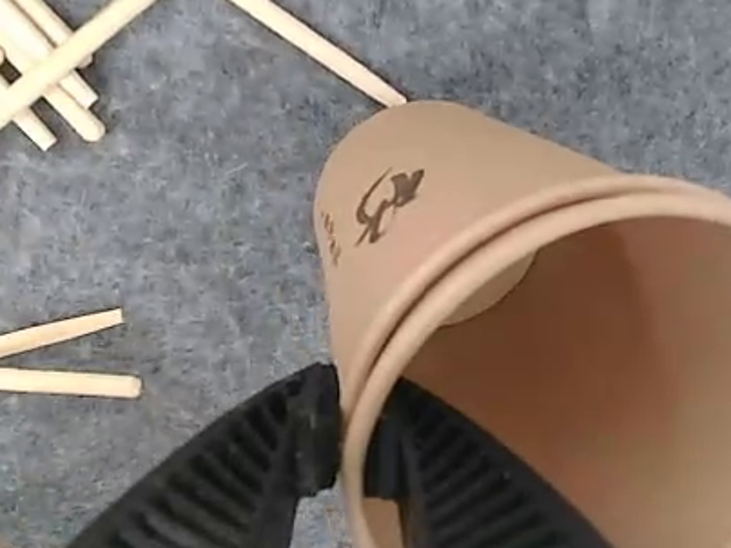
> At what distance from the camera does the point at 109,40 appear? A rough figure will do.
It's 20 centimeters away.
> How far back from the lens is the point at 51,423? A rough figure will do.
The camera is 22 centimeters from the point at 51,423.
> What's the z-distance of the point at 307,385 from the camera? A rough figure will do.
Depth: 12 centimeters.
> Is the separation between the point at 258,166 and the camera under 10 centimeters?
No
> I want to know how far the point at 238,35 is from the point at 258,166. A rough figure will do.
Estimated: 3 centimeters.
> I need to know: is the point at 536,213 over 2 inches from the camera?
Yes
